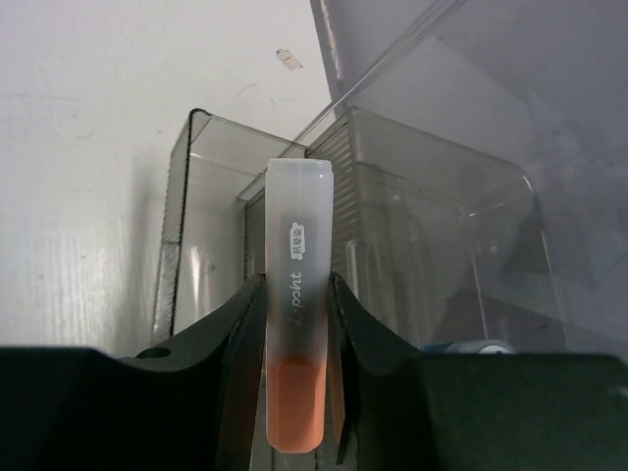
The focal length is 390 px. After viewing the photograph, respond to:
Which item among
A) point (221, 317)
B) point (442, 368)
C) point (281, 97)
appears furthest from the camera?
point (281, 97)

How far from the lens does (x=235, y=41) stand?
400 millimetres

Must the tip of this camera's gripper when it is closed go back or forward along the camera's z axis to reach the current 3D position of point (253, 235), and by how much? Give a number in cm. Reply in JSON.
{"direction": "forward", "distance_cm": 17.7}

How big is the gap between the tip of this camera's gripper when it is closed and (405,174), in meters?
0.185

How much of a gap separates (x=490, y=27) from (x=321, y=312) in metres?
0.302

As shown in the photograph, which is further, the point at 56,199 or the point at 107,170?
the point at 107,170

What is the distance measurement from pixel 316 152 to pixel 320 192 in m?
0.123

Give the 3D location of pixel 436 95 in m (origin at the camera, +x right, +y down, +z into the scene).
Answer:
(0.115, -0.137, 0.360)

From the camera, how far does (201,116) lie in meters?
0.234

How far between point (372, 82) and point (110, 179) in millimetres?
289

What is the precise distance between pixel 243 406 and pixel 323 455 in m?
0.143

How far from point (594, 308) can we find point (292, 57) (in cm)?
38.3

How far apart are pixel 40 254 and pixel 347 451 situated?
258mm

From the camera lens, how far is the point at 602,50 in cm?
25.2

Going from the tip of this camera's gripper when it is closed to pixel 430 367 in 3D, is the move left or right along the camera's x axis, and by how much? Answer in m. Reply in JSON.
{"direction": "right", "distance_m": 0.017}

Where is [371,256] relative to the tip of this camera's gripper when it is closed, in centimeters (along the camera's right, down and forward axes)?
(3.6, -0.9, 4.8)

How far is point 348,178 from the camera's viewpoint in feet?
0.696

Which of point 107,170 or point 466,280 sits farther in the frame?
point 466,280

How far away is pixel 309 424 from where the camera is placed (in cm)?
14.4

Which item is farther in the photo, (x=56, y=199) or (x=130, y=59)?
(x=130, y=59)

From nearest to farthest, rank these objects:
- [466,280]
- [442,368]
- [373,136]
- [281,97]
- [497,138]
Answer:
[442,368] → [373,136] → [497,138] → [466,280] → [281,97]

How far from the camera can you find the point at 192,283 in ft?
0.994

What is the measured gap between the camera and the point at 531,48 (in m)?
0.287

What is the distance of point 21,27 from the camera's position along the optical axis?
0.288 m

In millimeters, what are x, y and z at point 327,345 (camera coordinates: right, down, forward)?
(5, 38, 141)

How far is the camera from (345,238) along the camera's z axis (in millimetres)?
209

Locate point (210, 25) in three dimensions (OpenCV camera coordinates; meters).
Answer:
(-0.106, -0.221, 0.389)
